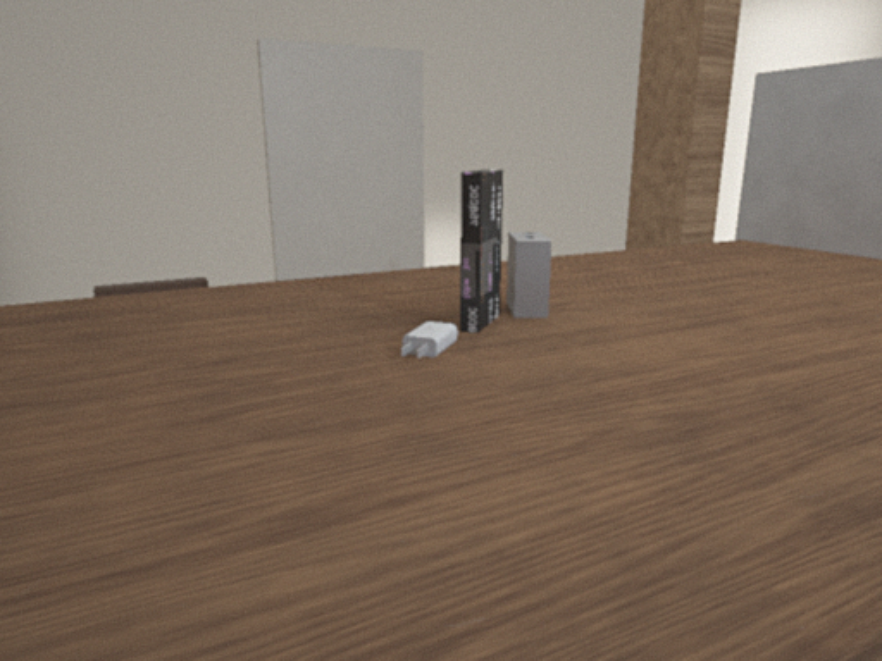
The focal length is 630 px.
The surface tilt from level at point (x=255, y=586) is 0 degrees.
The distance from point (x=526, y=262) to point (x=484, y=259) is 6 centimeters.
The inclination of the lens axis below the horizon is 16 degrees.
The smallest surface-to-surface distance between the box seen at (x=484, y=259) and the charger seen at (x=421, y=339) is 3 centimeters.
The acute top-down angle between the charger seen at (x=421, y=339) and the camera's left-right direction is 68 degrees.
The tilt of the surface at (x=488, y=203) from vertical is 0 degrees.
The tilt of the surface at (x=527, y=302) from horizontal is 90 degrees.
